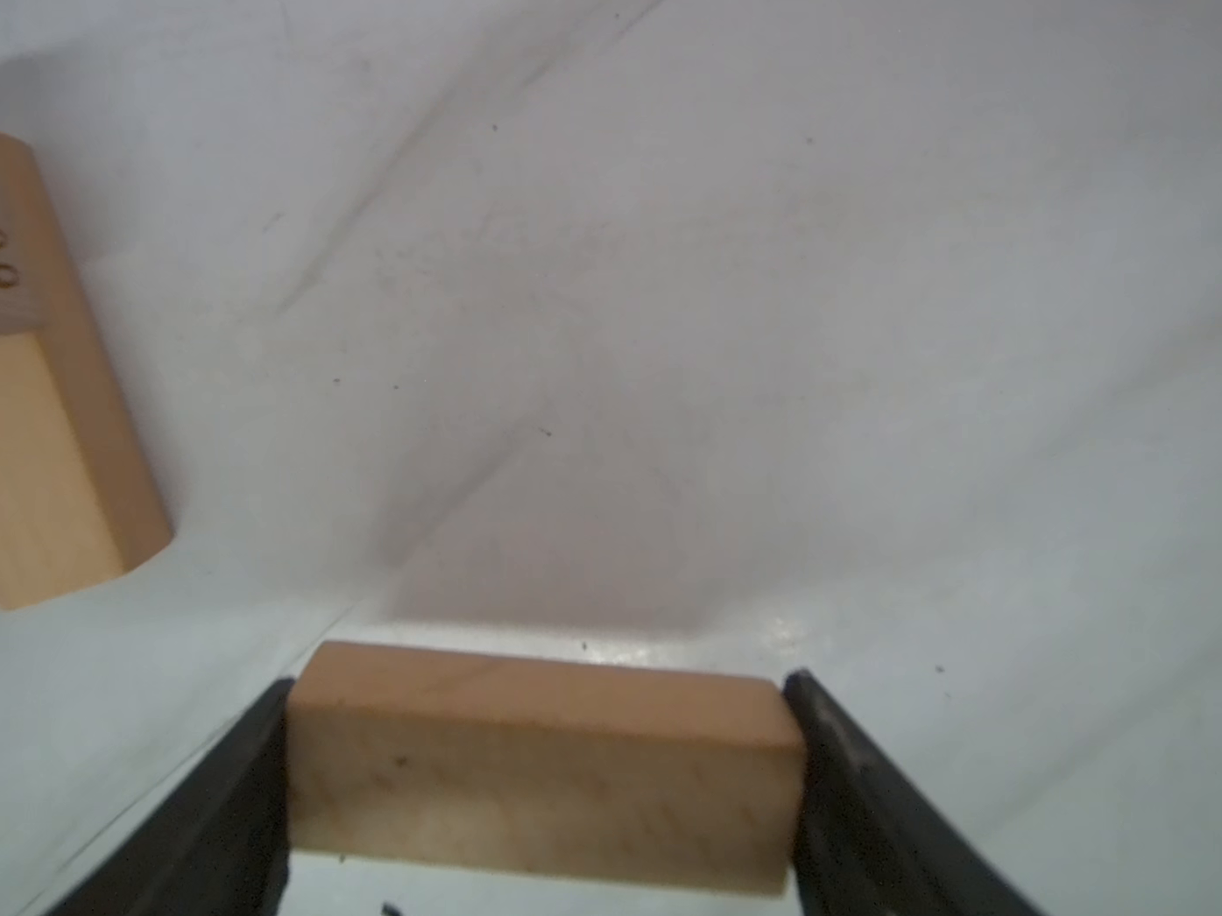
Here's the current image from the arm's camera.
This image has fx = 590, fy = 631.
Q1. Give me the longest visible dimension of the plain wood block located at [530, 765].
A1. roughly 7.4cm

